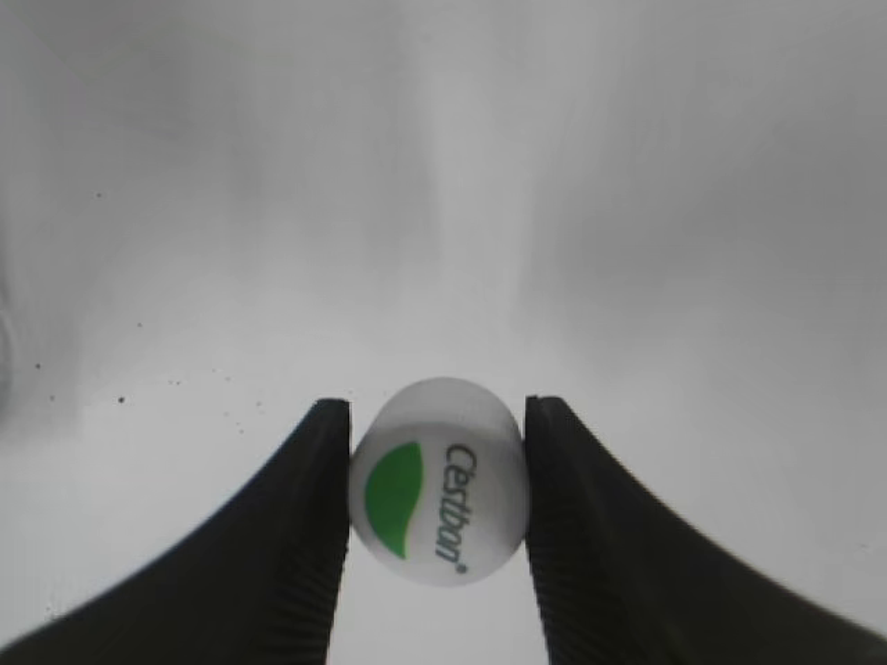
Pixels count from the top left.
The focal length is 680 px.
What depth would a depth sensor at the camera report for the cap @ x=440, y=500 (mm)? A rough figure will do.
About 105 millimetres from the camera.
Compared to 60 millimetres, is the cap @ x=440, y=500 wider? True or false?
false
